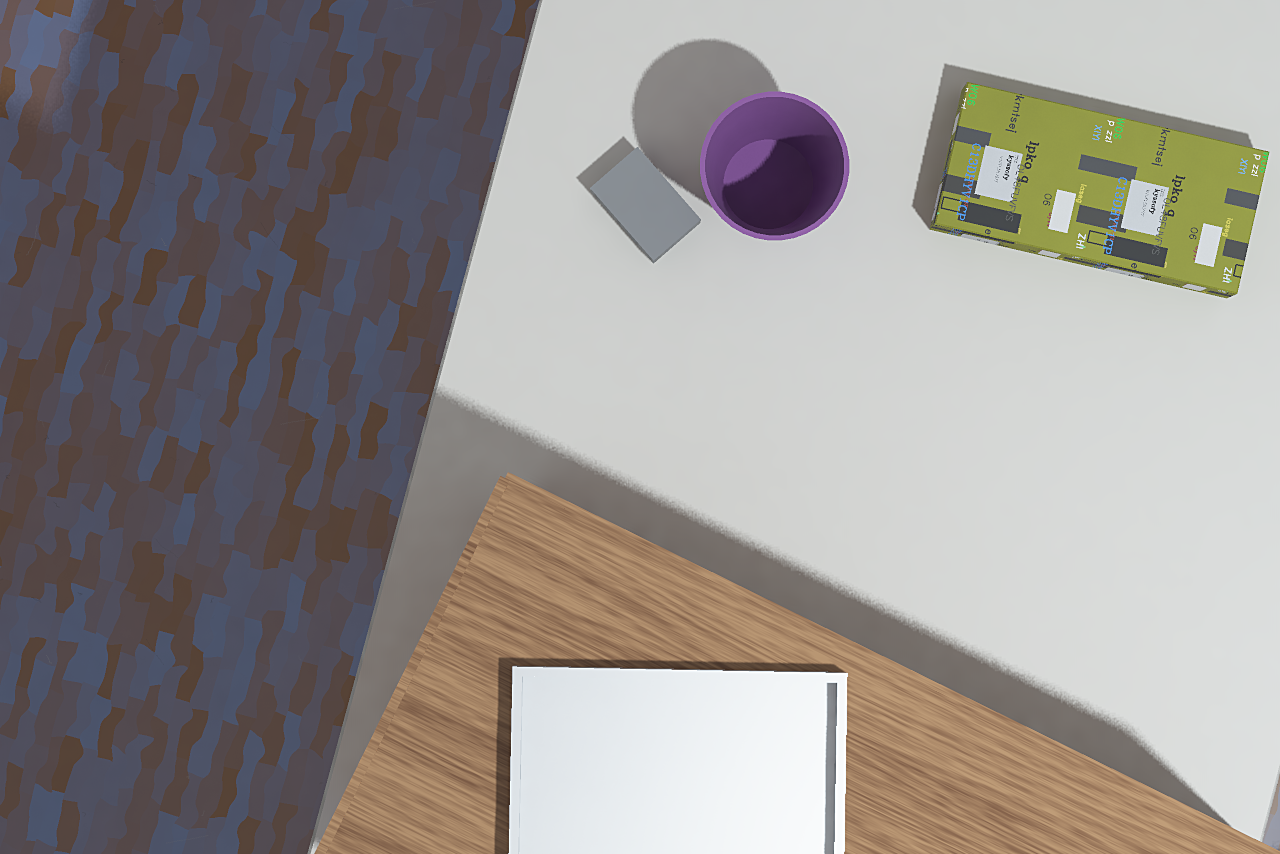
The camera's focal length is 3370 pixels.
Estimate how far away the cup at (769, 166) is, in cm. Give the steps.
Real size ≈ 8.6 cm
Edge pixels: (700, 166), (848, 166)
Size in pixels = 848 - 700 = 148 px
Distance = focal length × real size / size in pixels = 3370 × 8.6 / 148 = 195.8 cm
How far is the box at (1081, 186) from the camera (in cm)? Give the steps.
Real size ≈ 18.6 cm
Edge pixels: (947, 155), (1252, 226)
Size in pixels = √((1252 - 947)² + (226 - 155)²) = 313 px
Distance = focal length × real size / size in pixels = 3370 × 18.6 / 313 = 200.3 cm
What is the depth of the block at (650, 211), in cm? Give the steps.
Real size ≈ 5.8 cm
Edge pixels: (613, 168), (677, 241)
Size in pixels = √((677 - 613)² + (241 - 168)²) = 97 px
Distance = focal length × real size / size in pixels = 3370 × 5.8 / 97 = 201.5 cm
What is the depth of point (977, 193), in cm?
200.2
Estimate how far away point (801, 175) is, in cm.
203.7
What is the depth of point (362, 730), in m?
2.03
